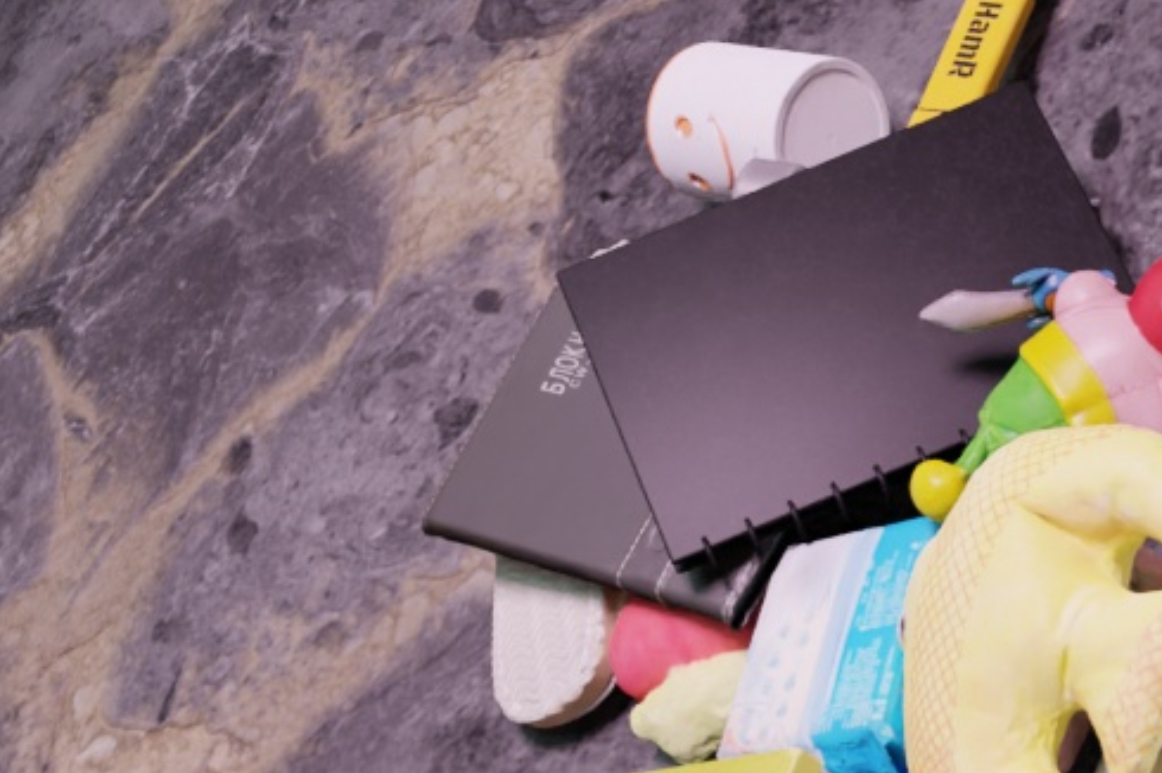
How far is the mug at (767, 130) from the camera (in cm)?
113.6
